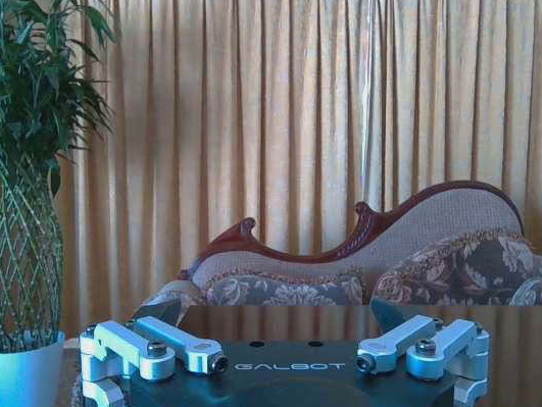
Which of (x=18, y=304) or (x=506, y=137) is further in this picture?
(x=506, y=137)

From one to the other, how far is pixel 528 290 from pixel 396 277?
0.478 metres

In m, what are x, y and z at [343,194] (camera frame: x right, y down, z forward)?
(0.442, -0.055, 2.484)

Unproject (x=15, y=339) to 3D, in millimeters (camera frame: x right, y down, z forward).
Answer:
(-1152, 613, 1747)

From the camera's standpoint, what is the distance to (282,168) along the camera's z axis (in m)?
2.482

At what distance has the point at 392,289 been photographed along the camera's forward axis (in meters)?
1.700

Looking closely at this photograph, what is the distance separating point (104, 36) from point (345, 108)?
152.7cm

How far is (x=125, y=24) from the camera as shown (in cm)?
242.3

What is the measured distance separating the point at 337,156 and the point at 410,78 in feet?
2.228

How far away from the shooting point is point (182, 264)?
2494 mm

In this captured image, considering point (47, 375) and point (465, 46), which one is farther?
point (465, 46)

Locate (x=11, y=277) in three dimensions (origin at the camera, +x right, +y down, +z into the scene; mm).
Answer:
(-1128, 324, 1692)

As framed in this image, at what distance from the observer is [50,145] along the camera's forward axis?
1767 millimetres

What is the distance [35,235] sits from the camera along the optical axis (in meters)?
1.756

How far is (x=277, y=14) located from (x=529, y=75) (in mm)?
1615

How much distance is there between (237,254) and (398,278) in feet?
2.423

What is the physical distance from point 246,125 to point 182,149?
1.385ft

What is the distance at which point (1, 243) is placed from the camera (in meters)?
1.709

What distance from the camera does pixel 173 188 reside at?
2492mm

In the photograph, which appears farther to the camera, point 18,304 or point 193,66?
point 193,66

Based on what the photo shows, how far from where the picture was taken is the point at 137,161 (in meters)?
2.458
